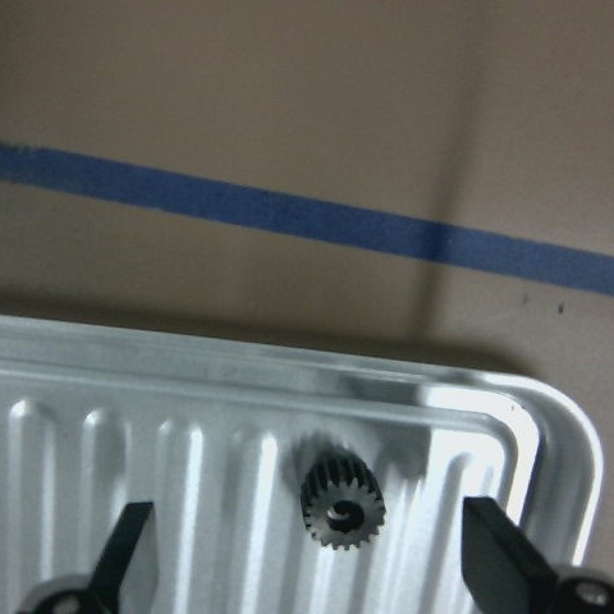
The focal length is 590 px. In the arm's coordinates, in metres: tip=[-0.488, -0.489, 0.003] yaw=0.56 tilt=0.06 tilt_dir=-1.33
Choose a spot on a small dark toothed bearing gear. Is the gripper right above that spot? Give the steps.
Small dark toothed bearing gear: at (340, 495)
Spot straight below the gripper: (306, 521)
Error right in the picture ≈ 0.009 m
Error up in the picture ≈ 0.009 m
Picture right, in the arm's axes = (cos(yaw), sin(yaw)) = (cos(0.56), sin(0.56)) = (0.847, 0.531)
Picture up, in the arm's axes = (-sin(yaw), cos(yaw)) = (-0.531, 0.847)
Move = error right × picture right + error up × picture up = 0.009 × (0.847, 0.531) + 0.009 × (-0.531, 0.847) = (0.003, 0.012) m
Goal = tip + move = (-0.488, -0.489) + (0.003, 0.012) = (-0.485, -0.477) m
Length of the move = √(0.003² + 0.012²) = 0.012 m
Lined up (within 0.02 m)? 0.012 < 0.02, so yes
